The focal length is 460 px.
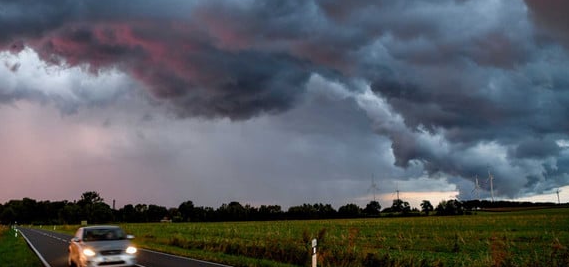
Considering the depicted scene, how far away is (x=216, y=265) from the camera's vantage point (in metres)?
18.2

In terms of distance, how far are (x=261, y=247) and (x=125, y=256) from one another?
723 centimetres

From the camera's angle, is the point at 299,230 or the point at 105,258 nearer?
the point at 105,258

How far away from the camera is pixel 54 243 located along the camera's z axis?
37.0 m

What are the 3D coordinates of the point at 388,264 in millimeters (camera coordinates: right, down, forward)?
(3474, 4394, 15367)

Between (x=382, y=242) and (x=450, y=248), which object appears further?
(x=382, y=242)

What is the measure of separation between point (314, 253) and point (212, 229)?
49.2 m

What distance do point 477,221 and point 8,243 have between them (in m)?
61.6

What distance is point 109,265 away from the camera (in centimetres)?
1513

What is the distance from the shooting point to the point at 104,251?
15204mm

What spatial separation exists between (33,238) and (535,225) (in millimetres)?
55360

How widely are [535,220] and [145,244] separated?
5446cm

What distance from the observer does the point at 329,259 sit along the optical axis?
55.6 feet

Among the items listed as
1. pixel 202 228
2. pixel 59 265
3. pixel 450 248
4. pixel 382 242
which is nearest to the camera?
pixel 59 265

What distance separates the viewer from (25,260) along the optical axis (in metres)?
21.1

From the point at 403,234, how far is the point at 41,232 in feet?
188

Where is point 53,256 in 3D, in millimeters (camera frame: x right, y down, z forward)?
(-12271, 6548, 23847)

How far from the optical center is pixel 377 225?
6593cm

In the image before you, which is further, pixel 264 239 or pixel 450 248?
pixel 264 239

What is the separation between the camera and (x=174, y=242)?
3132 cm

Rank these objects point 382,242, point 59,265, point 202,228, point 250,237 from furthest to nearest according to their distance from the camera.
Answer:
point 202,228 → point 250,237 → point 382,242 → point 59,265

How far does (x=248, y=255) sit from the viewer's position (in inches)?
847

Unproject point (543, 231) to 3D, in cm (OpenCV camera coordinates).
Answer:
(2336, 887, 4186)
